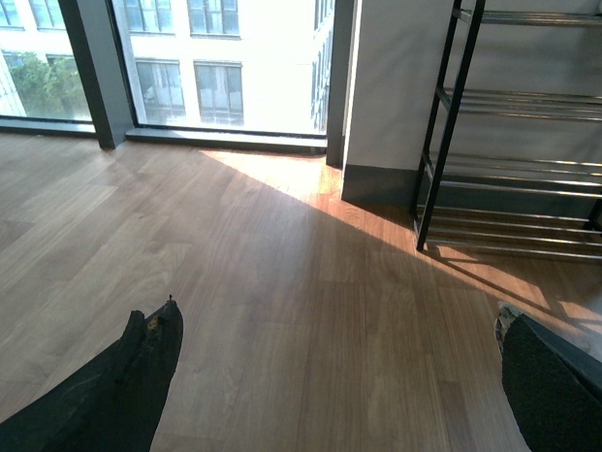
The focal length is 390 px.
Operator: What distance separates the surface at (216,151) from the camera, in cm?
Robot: About 152.0 cm from the camera.
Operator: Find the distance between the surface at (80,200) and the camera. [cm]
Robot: Roughly 116.9 cm.
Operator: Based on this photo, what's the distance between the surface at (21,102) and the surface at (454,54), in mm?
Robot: About 1742 mm apart.
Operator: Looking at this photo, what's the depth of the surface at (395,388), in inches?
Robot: Depth: 25.2 in.
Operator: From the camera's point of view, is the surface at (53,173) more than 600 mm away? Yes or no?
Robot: Yes
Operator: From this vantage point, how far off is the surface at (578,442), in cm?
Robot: 7.2 cm.
